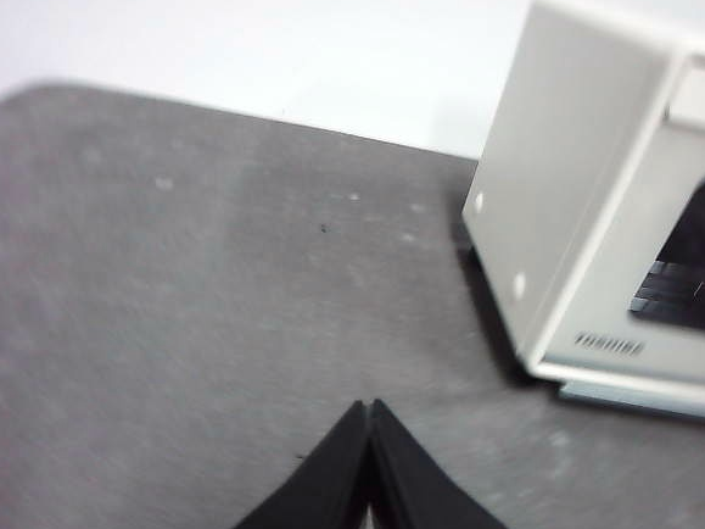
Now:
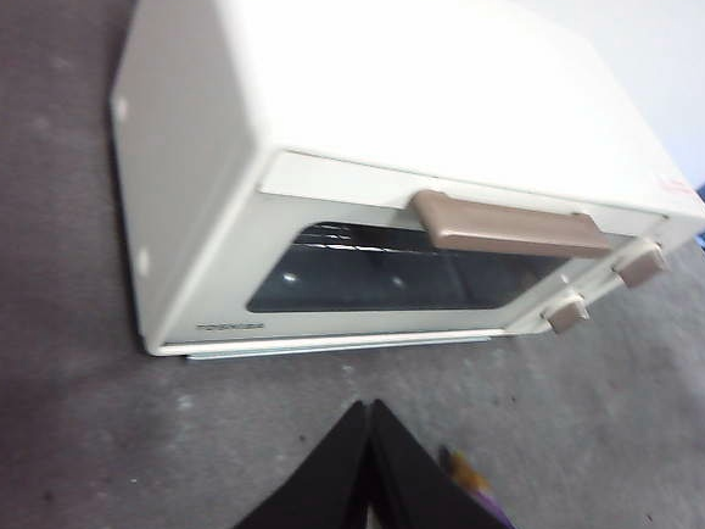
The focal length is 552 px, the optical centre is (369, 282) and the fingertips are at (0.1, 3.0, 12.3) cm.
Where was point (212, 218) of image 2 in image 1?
[616, 168]
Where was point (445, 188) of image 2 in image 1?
out of view
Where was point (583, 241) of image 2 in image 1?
out of view
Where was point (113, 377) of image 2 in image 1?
[490, 401]
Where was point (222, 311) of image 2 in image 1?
[606, 314]
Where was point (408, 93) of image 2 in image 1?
out of view
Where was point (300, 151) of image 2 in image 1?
out of view
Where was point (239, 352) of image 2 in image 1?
[613, 391]
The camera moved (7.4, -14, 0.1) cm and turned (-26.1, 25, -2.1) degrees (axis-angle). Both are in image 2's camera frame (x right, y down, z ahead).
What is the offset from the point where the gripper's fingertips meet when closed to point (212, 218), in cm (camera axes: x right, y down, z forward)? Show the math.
Same point in image 1: (616, 168)
Lens distortion: small
Corrected for the turn = (616, 168) rotated by (26.1, -25, 2.1) degrees = (389, -112)
Parallax in y = -112 - 218 = -330 px
Pixels from centre = -112 - 282 = -394 px
Depth = (focal length × move down - pixels from centre × move ahead) / parallax = (552 × (-14) - (-394) × 0.1) / (-330) = (-7728 - (-39.4)) / (-330) = -7688.6 / (-330) = 23.3 cm
Right of the camera = (x - centre x) × depth / focal length = (212 - 369) × 23.3 / 552 = -6.6 cm
Down from the camera = (y - centre y) × depth / focal length = (218 - 282) × 23.3 / 552 = -2.7 cm
From the fingertips = (right, down, depth) - fingertips = (-6.6, -2.7, 23.3) - (0.1, 3.0, 12.3) = (-6.7, -5.7, 11.0) cm
Would closing now pinch that exact spot? no
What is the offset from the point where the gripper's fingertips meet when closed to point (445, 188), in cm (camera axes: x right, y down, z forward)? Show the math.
Same point in image 1: out of view, so can't triangulate
Depth ≈ 25.6 cm
Right of the camera = (x - centre x) × depth / focal length = (445 - 369) × 25.6 / 552 = 3.5 cm
Down from the camera = (y - centre y) × depth / focal length = (188 - 282) × 25.6 / 552 = -4.4 cm
From the fingertips = (right, down, depth) - fingertips = (3.5, -4.4, 25.6) - (0.1, 3.0, 12.3) = (3.4, -7.4, 13.3) cm
Would closing now pinch that exact spot? no
